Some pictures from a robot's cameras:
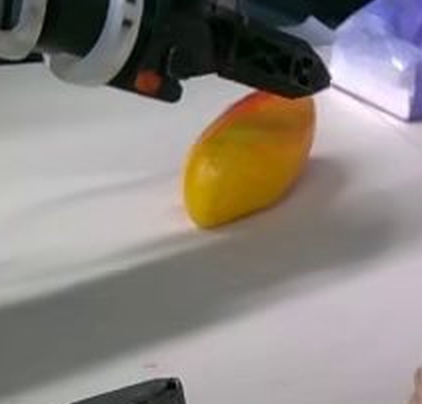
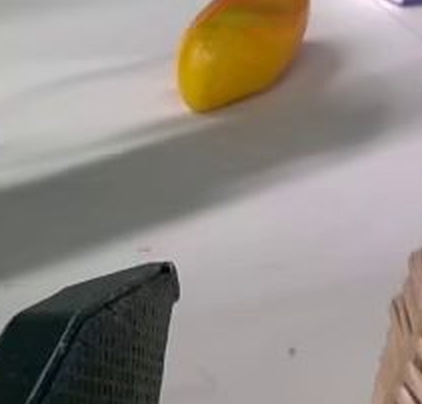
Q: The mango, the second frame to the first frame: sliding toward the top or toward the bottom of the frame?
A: Toward the bottom
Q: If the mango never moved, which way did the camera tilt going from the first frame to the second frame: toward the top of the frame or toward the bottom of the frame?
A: Toward the bottom of the frame
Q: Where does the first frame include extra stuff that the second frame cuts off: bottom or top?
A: Top
